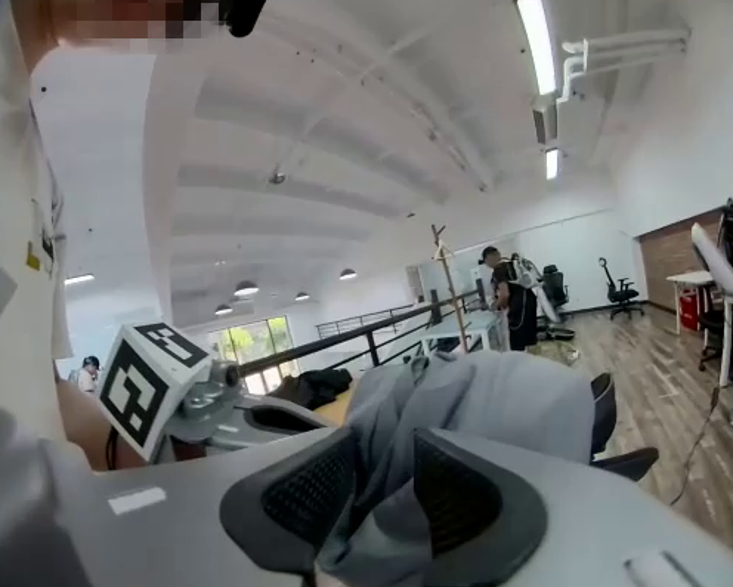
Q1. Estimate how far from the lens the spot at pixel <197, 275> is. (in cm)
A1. About 609.6 centimetres.

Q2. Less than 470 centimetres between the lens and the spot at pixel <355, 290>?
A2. No.

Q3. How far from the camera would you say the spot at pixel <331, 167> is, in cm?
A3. About 379.9 centimetres.

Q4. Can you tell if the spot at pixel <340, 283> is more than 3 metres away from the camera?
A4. Yes.

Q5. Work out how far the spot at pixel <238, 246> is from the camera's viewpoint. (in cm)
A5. About 543.7 centimetres.

